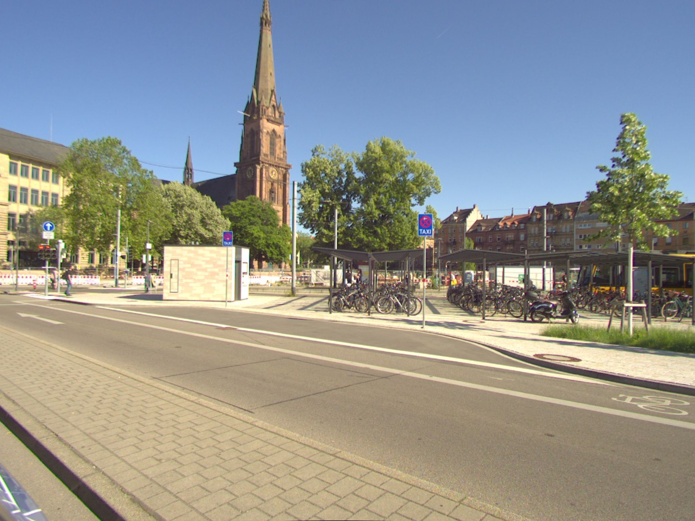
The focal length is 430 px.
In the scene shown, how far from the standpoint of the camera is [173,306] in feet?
63.9

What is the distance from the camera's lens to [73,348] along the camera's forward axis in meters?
8.19

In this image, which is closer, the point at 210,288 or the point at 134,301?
the point at 210,288

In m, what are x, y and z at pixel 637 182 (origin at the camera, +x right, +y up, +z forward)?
(7.70, 2.03, 11.66)

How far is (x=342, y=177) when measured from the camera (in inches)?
2722

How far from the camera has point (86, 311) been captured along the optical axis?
56.6 ft

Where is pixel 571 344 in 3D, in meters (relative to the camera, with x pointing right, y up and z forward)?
(5.17, -1.87, 10.09)

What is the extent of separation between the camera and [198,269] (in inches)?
870

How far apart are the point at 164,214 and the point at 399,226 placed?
36026 mm

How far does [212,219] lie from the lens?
242 feet

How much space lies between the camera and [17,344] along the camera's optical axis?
781 cm

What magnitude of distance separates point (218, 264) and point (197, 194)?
187 ft

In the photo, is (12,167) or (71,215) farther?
(12,167)

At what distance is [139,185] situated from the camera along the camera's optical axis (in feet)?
208

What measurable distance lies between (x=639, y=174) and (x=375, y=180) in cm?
5001

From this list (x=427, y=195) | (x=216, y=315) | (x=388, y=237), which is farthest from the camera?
(x=427, y=195)

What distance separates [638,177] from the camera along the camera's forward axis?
36.3 ft

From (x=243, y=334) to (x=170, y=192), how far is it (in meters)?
68.8

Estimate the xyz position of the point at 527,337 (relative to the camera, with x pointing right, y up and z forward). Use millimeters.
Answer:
(4634, -1944, 11254)

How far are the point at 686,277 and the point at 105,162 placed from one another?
67572 mm

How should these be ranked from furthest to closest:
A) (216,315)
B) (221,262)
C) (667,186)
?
1. (221,262)
2. (216,315)
3. (667,186)

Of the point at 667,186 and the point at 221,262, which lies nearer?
the point at 667,186

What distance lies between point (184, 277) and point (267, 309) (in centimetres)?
626
